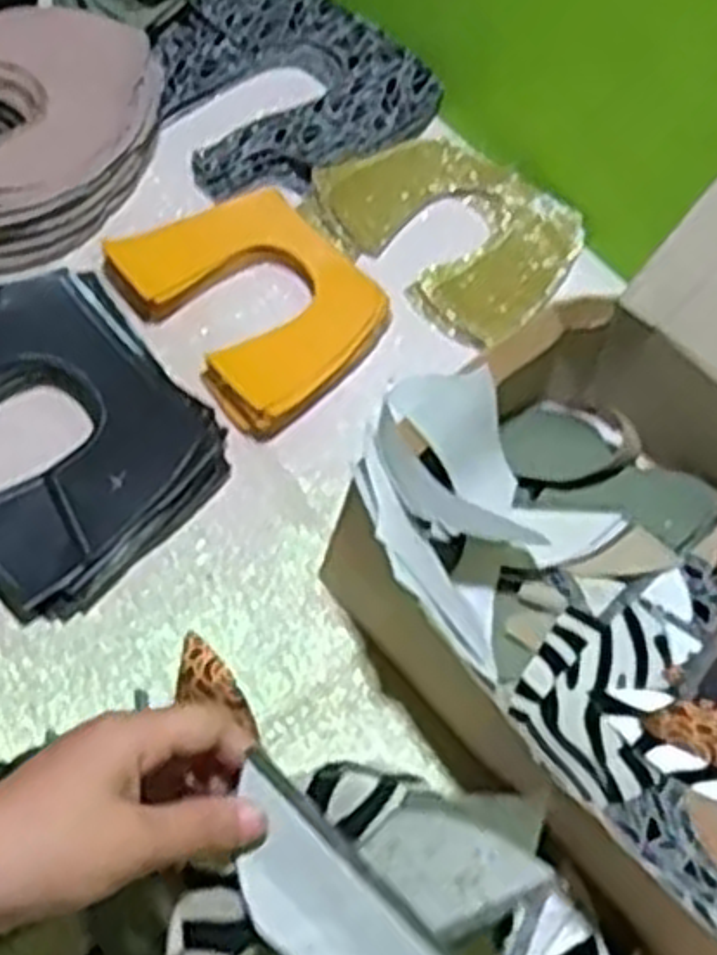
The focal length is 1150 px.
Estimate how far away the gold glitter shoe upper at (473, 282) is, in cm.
75.9
